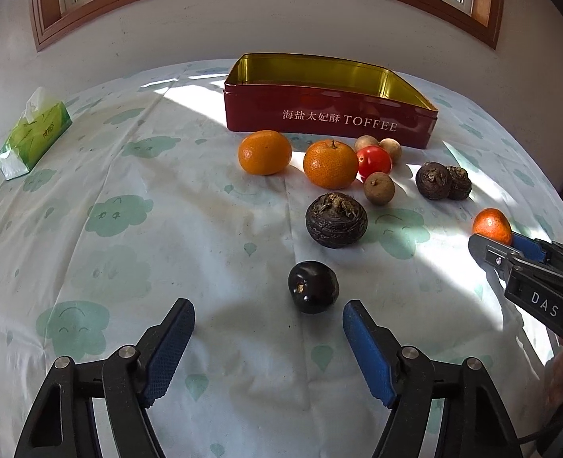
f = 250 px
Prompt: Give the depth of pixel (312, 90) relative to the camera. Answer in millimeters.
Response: 200

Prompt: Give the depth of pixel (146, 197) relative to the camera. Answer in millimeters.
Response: 173

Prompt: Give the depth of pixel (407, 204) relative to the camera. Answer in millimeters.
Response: 183

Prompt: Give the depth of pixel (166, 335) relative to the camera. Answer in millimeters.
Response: 79

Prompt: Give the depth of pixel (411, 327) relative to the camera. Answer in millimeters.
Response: 121

